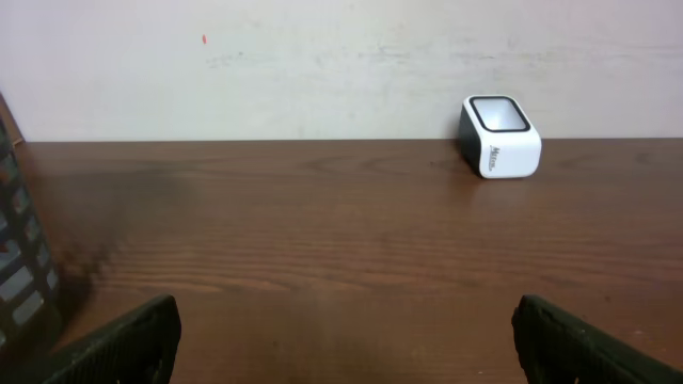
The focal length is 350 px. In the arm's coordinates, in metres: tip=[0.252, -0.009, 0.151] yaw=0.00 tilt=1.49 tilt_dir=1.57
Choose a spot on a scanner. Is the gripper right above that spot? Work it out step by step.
Scanner: pixel (499, 136)
Going straight down, the gripper lands: below the picture
Error right in the picture ≈ 0.212 m
Error up in the picture ≈ 0.376 m
Picture right, in the arm's axes = (cos(yaw), sin(yaw)) = (cos(0.00), sin(0.00)) = (1.000, 0.000)
Picture up, in the arm's axes = (-sin(yaw), cos(yaw)) = (0.000, 1.000)
Move = error right * picture right + error up * picture up = 0.212 * (1.000, 0.000) + 0.376 * (0.000, 1.000) = (0.212, 0.376) m
Goal = tip + move = (0.252, -0.009) + (0.212, 0.376) = (0.464, 0.367) m
Distance to move = sqrt(0.212^2 + 0.376^2) = 0.432 m
Lined up (within 0.02 m)? 0.432 >= 0.02, so no
